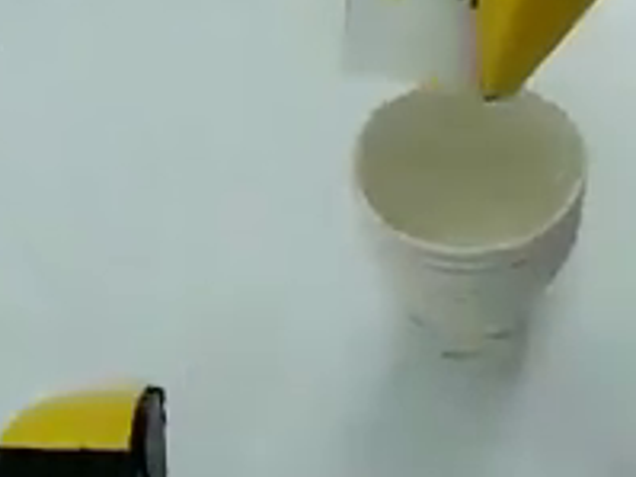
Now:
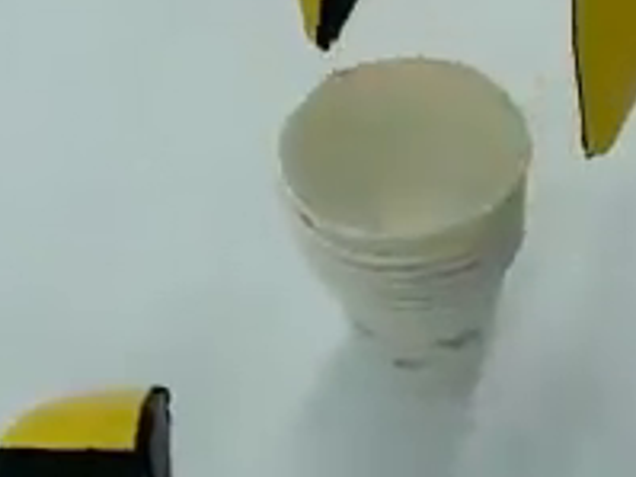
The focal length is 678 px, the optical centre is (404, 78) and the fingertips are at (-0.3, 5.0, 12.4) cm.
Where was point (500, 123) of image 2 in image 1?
[554, 141]
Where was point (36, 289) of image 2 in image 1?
[61, 282]
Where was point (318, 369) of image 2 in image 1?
[336, 369]
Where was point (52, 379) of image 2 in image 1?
[74, 372]
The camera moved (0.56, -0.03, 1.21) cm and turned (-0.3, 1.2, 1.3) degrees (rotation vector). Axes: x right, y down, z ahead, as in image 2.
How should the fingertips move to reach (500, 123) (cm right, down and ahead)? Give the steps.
Match in image 1: (554, 141)
Lens distortion: too large to triangulate
Estimated depth ≈ 19.7 cm
Right of the camera = (x - centre x) · depth / focal length = (500 - 404) · 19.7 / 678 = 2.8 cm
Down from the camera = (y - centre y) · depth / focal length = (123 - 78) · 19.7 / 678 = 1.3 cm
Offset = (right, down, depth) - fingertips = (2.8, 1.3, 19.7) - (-0.3, 5.0, 12.4) = (3.1, -3.7, 7.3) cm
Between the fingers? no
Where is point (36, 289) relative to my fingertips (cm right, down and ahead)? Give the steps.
Match in image 1: (61, 282)
Lens distortion: too large to triangulate
Estimated depth ≈ 29.4 cm
Right of the camera ≈ -18.6 cm
Down from the camera ≈ 10.7 cm
Offset = (right, down, depth) - fingertips = (-18.6, 10.7, 29.4) - (-0.3, 5.0, 12.4) = (-18.3, 5.7, 17.0) cm
Between the fingers? no
